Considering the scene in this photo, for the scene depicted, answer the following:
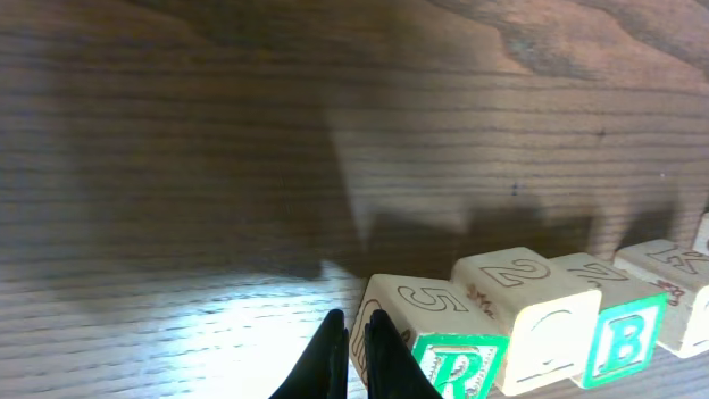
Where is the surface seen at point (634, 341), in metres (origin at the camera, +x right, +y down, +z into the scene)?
(0.090, 0.046, 0.118)

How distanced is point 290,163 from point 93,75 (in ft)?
0.149

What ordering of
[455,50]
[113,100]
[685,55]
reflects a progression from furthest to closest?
1. [685,55]
2. [455,50]
3. [113,100]

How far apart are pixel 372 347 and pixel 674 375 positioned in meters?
0.217

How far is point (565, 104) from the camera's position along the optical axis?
11.9 cm

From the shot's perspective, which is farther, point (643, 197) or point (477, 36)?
point (643, 197)

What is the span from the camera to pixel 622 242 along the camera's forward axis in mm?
150

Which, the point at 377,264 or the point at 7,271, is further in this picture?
the point at 377,264

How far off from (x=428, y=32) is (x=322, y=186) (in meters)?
0.050

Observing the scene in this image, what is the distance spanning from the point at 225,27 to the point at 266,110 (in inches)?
0.78

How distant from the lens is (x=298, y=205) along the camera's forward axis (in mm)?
99

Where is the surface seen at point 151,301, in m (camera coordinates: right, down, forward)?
(-0.052, 0.026, 0.094)

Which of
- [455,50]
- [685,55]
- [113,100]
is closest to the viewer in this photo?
[113,100]

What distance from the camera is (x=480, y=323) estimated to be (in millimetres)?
98

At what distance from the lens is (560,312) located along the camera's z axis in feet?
0.330

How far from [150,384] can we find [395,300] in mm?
72

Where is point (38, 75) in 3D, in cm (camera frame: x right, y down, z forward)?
(-6.4, -2.5, 7.3)

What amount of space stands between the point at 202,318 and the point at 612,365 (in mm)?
128

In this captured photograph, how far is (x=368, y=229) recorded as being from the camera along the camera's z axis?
109 mm

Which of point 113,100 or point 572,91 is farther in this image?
point 572,91

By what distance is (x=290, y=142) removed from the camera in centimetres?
9.4

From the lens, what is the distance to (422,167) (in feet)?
0.356

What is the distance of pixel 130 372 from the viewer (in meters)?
0.098
